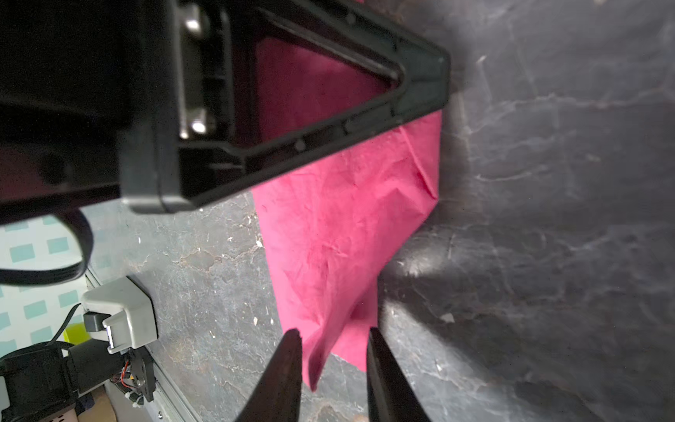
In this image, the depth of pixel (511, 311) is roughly 85 mm.
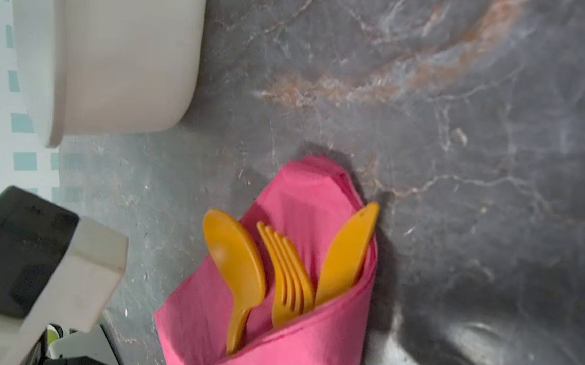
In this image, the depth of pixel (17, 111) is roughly 567 mm.
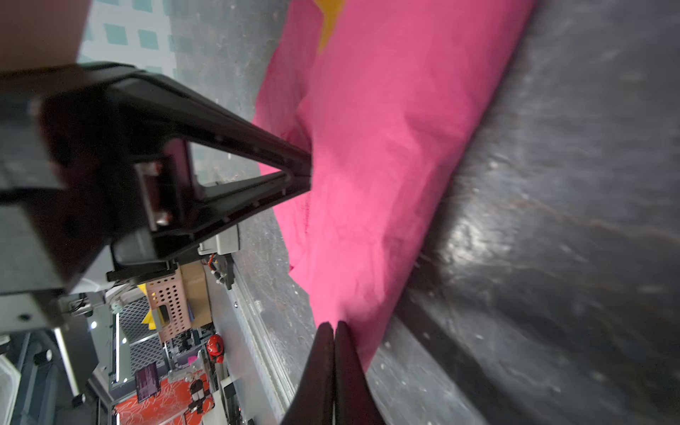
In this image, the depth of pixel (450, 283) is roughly 77 mm.
